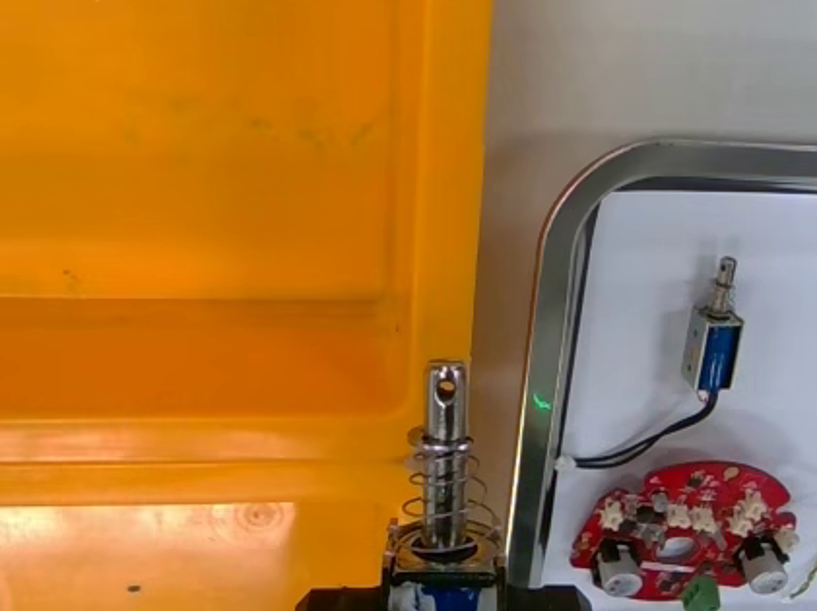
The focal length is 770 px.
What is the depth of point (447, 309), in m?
0.204
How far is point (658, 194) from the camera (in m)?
0.268
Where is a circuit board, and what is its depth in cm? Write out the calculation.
Location: (678, 526)
Endpoints: (573, 550), (788, 510)
Size in pixels = √((788 − 573)² + (550 − 510)²) = 219 px
True size ≈ 9.2 cm
Distance = focal length × true size ÷ size in pixels = 770 × 9.2 ÷ 219 = 32.3 cm
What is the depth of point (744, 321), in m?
0.292
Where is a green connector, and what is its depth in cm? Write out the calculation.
Location: (703, 600)
Endpoints: (682, 600), (718, 600)
Size in pixels = 718 − 682 = 36 px
True size ≈ 1.6 cm
Distance = focal length × true size ÷ size in pixels = 770 × 1.6 ÷ 36 = 34.2 cm
